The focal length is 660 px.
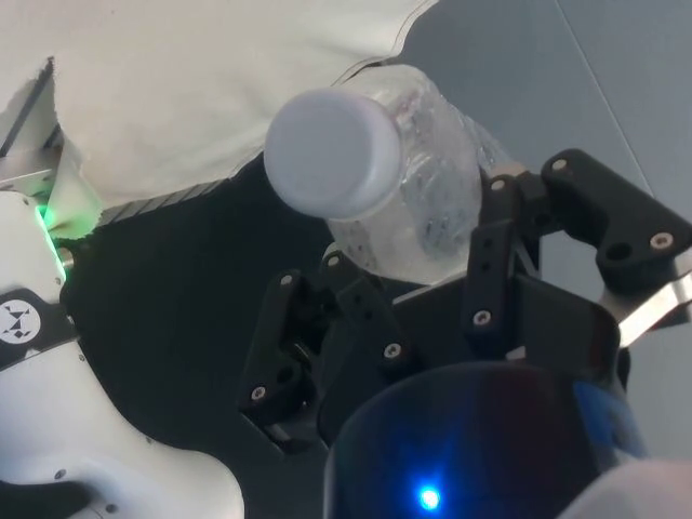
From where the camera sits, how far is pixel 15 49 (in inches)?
15.76

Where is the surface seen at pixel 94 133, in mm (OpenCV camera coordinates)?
(-227, -123, 593)

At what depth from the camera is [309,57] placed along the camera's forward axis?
675 mm

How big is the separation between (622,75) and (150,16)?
1.01m

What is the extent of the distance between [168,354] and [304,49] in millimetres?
557

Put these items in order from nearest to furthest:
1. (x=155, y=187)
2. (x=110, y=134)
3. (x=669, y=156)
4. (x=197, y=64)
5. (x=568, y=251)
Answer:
(x=197, y=64) → (x=110, y=134) → (x=155, y=187) → (x=669, y=156) → (x=568, y=251)

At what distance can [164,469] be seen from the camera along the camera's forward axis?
60.5 centimetres

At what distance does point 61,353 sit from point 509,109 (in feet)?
3.45

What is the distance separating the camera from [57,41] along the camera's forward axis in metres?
0.42

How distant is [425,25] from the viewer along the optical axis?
143.3 centimetres

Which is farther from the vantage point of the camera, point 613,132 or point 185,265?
point 613,132

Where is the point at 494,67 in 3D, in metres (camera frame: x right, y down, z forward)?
(0.301, -0.418, 1.358)

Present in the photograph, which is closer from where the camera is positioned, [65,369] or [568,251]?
[65,369]

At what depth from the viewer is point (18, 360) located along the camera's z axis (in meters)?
0.54

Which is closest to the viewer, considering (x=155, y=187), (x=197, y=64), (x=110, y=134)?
(x=197, y=64)

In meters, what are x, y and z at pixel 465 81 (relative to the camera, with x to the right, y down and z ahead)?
(0.249, -0.401, 1.399)

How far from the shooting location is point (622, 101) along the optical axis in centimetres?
122.3

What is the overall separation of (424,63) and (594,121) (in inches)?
15.52

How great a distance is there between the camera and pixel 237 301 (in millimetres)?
1070

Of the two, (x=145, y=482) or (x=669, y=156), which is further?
(x=669, y=156)

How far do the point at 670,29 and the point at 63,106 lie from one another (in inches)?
41.87

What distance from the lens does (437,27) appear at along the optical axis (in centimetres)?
141.5

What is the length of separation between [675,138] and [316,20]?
85.5 centimetres
